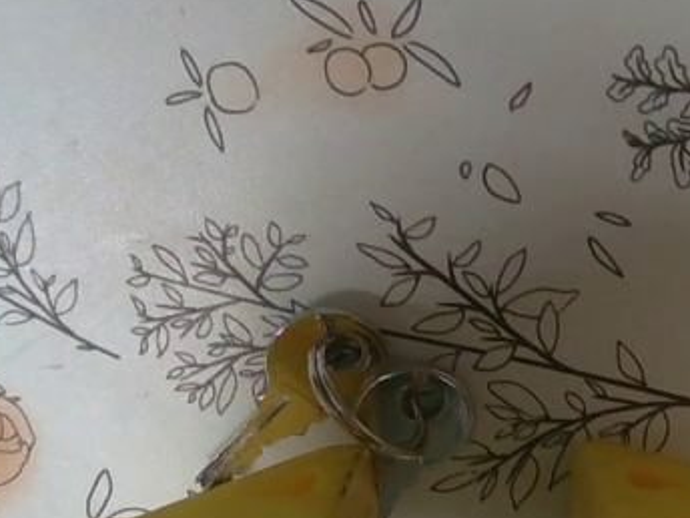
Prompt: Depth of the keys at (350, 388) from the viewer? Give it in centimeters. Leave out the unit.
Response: 9.4

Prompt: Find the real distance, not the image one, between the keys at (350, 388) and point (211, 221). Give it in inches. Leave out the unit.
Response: 1.0

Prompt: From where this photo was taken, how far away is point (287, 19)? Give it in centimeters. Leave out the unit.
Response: 8.2

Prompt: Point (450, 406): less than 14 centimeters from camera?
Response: yep

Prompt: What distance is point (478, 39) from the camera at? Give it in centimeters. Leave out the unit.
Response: 7.9

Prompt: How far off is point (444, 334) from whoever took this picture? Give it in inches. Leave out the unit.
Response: 3.6

